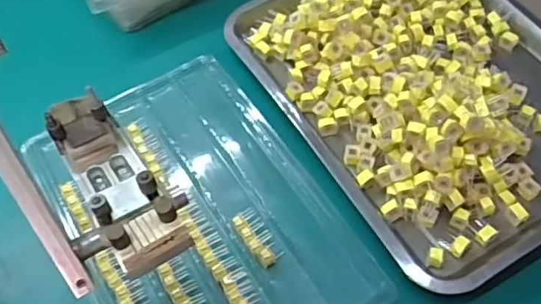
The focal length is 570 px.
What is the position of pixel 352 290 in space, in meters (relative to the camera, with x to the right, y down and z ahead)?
(0.068, 0.115, 0.467)

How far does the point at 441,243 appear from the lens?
1.557 ft

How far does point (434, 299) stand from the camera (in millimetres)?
442

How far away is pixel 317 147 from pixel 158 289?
18.4 cm

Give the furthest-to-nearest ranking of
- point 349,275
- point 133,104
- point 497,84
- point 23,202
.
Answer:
point 133,104 > point 497,84 > point 349,275 > point 23,202

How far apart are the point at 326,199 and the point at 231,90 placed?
0.156m

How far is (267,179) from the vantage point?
53.4 centimetres

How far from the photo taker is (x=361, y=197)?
484 millimetres

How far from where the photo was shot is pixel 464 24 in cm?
59.3

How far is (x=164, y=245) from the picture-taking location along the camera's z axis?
31.0 centimetres

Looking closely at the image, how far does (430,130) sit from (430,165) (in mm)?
31

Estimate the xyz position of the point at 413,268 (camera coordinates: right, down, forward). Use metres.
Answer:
(0.115, 0.094, 0.449)

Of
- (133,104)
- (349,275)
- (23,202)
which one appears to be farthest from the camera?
(133,104)

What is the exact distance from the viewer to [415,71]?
0.536 m

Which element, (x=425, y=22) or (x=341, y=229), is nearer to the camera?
(x=341, y=229)

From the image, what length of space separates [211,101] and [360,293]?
24.4 cm

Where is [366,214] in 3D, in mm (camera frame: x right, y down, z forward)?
(82, 53, 479)

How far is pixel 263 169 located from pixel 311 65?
0.124 meters

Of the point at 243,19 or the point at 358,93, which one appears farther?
the point at 243,19

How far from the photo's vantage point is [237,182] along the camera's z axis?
532mm

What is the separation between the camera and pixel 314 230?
500 mm

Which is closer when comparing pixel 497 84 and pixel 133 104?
pixel 497 84

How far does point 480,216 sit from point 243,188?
21.4 centimetres
